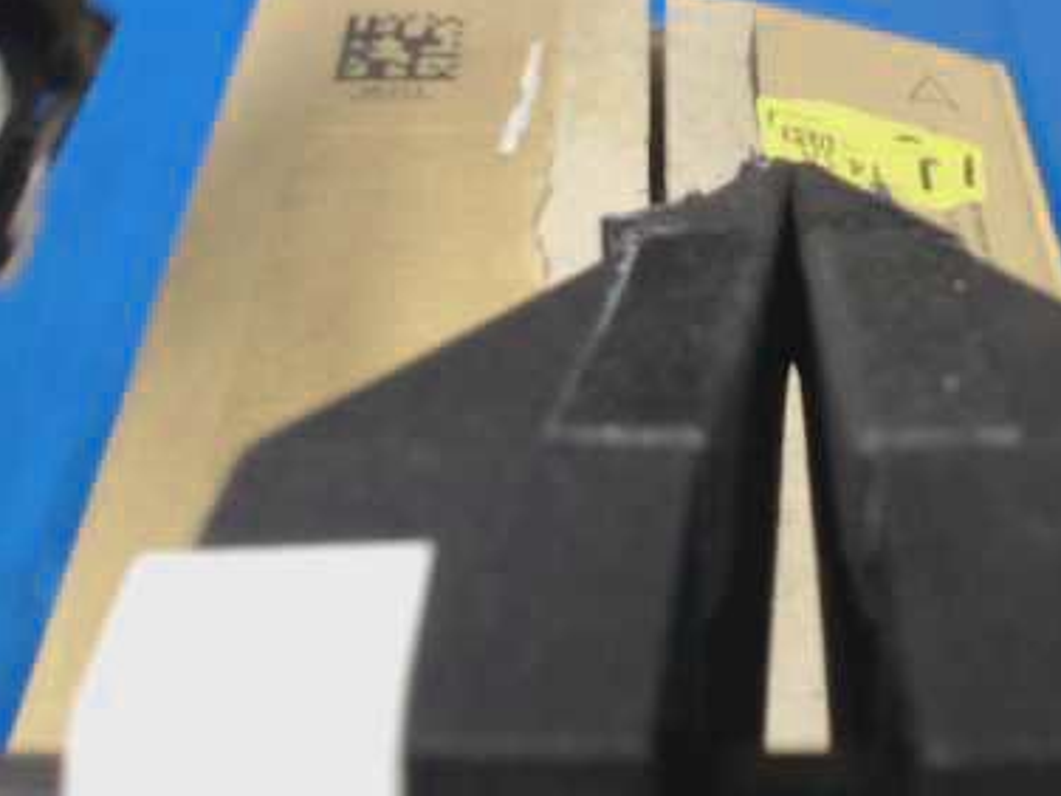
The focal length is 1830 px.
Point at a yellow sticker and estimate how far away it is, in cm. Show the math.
Pixel: (929, 170)
Endpoints: (760, 120), (987, 188)
Size in pixels = √((987 − 760)² + (188 − 120)²) = 237 px
Physical size ≈ 6.1 cm
Depth = focal length × physical size ÷ size in pixels = 1830 × 6.1 ÷ 237 = 47.1 cm
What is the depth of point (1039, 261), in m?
0.44
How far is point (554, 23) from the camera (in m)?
0.48
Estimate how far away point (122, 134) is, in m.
0.60
